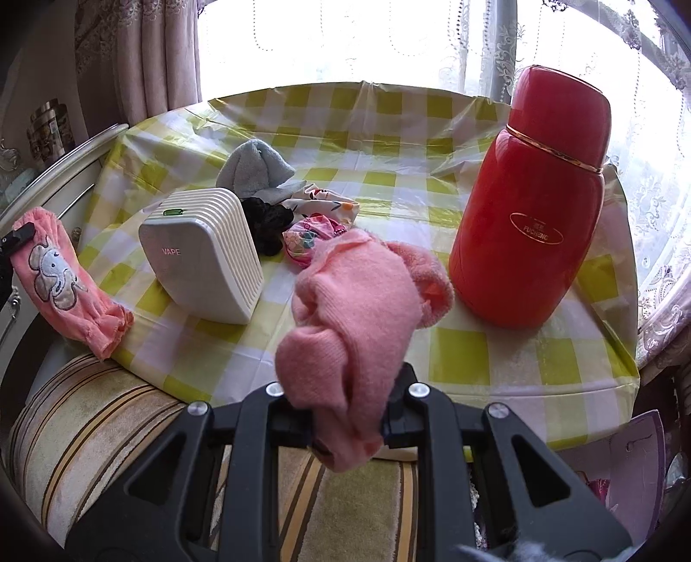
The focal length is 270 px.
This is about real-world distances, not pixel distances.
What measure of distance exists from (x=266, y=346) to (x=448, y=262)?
205 mm

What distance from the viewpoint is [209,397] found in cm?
18.2

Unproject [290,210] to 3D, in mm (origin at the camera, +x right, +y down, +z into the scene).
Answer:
(-75, -74, 325)

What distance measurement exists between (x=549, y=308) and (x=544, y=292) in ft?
0.11

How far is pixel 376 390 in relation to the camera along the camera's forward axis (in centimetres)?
7.2

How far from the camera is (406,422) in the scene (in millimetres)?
69

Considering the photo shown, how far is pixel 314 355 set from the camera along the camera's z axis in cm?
6.9

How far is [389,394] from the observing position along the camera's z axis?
0.246ft

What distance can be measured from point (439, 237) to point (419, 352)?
0.565ft

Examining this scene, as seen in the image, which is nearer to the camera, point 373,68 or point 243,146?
point 243,146

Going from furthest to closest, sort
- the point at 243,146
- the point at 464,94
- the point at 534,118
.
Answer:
the point at 464,94 > the point at 243,146 > the point at 534,118

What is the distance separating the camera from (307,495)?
0.373 ft

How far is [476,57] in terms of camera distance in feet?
1.33

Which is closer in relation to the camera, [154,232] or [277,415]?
[277,415]

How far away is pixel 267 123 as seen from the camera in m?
0.54

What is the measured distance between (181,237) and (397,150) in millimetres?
465

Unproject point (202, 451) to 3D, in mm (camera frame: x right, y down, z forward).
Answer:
(-39, 48, 50)

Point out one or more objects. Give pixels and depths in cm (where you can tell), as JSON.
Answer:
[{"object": "striped cushion", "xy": [87, 411]}, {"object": "elephant cloth", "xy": [65, 277]}, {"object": "pink sock", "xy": [359, 303], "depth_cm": 8.0}, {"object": "red flask", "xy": [534, 208], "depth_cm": 15.4}, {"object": "checked tabletop", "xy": [475, 359], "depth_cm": 20.5}]
